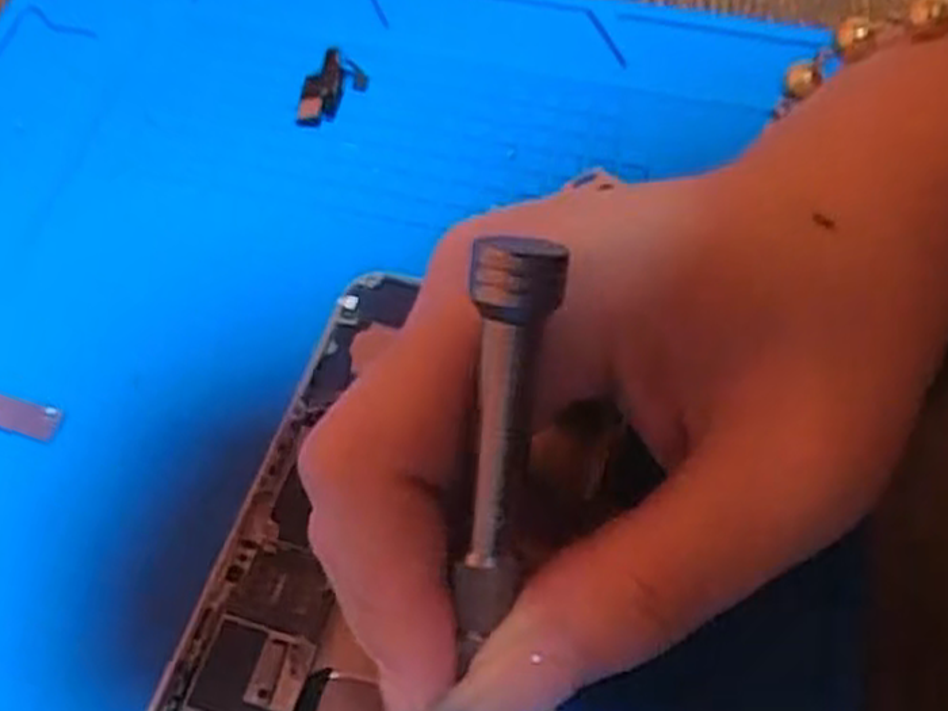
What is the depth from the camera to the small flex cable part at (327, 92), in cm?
27.5
